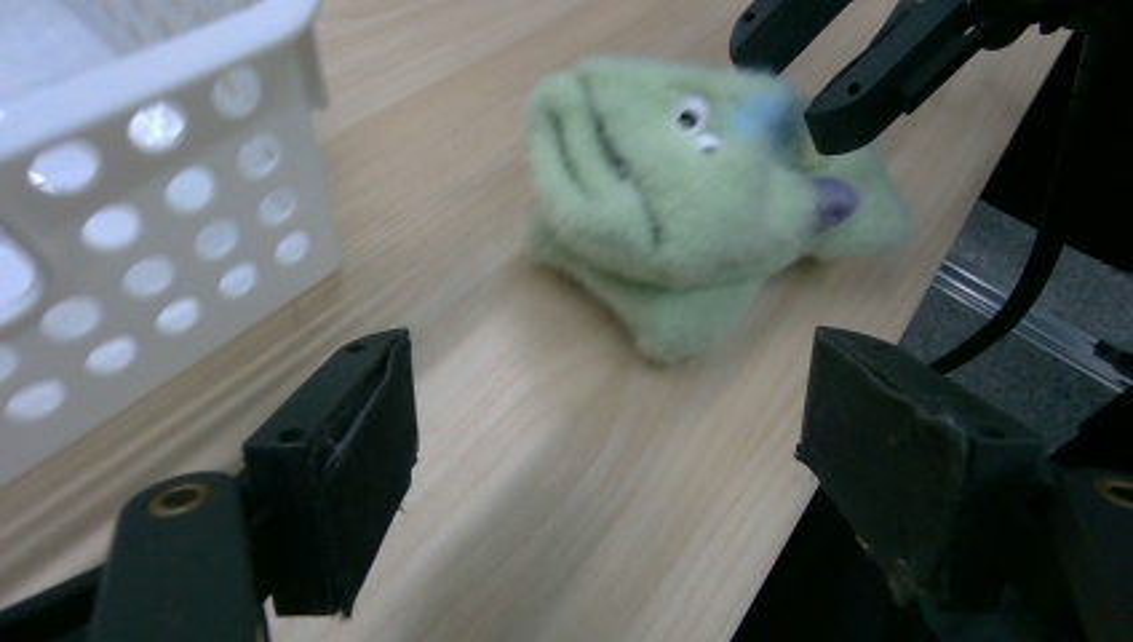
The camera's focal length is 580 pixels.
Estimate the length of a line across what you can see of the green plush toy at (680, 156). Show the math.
Physical size ≈ 7.4 cm
Edge pixels: (629, 59), (755, 298)
Size in the image = √((755 - 629)² + (298 - 59)²) = 270 px
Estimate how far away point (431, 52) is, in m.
0.235
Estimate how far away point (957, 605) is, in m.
0.065
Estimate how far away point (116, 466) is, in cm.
13.2
